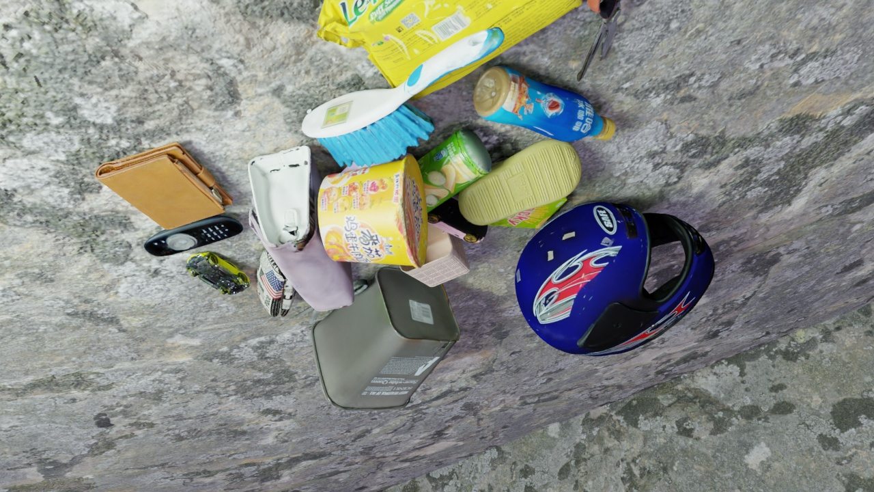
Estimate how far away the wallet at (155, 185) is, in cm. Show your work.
Edges: (95, 173), (232, 202)
Physical span parallel to the image plane ~ 17.2 cm
Span in pixels = sqrt((232 - 95)**2 + (202 - 173)**2) = 140 px
Focal length ~ 630 px
Distance from the camera = focal length * physical span / span in pixels = 630 * 17.2 / 140 = 77.4 cm
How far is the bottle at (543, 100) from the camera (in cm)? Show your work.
Edges: (474, 87), (615, 128)
Physical span parallel to the image plane ~ 18.6 cm
Span in pixels = sqrt((615 - 474)**2 + (128 - 87)**2) = 147 px
Distance from the camera = focal length * physical span / span in pixels = 630 * 18.6 / 147 = 79.7 cm
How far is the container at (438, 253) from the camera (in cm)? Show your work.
Edges: (400, 267), (469, 270)
Physical span parallel to the image plane ~ 11.1 cm
Span in pixels = sqrt((469 - 400)**2 + (270 - 267)**2) = 69 px
Distance from the camera = focal length * physical span / span in pixels = 630 * 11.1 / 69 = 101.3 cm
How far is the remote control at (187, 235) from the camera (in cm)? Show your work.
Edges: (145, 249), (239, 222)
Physical span parallel to the image plane ~ 13.6 cm
Span in pixels = sqrt((239 - 145)**2 + (249 - 222)**2) = 98 px
Distance from the camera = focal length * physical span / span in pixels = 630 * 13.6 / 98 = 87.4 cm
